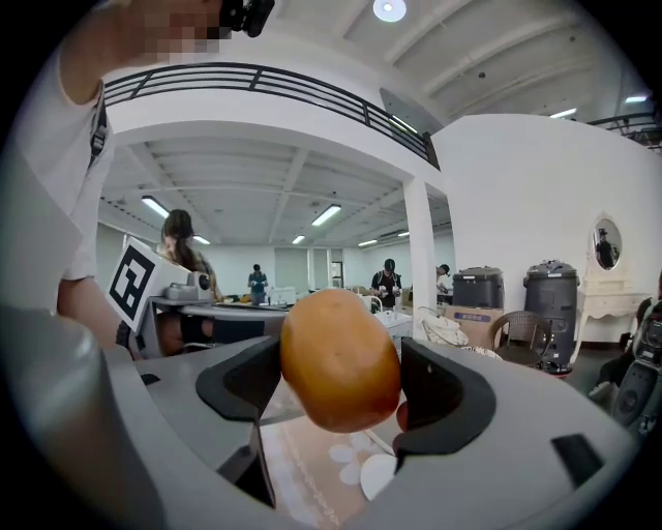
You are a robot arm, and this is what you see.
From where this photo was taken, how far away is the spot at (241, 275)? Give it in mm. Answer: 5092 millimeters.
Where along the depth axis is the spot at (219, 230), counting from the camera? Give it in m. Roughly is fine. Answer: 3.87 meters.
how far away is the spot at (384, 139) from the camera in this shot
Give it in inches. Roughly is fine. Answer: 61 inches.
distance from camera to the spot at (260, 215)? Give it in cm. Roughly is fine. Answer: 332 centimeters.
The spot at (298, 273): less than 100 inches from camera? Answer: No.
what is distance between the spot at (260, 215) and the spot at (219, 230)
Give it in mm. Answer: 1710 millimeters.
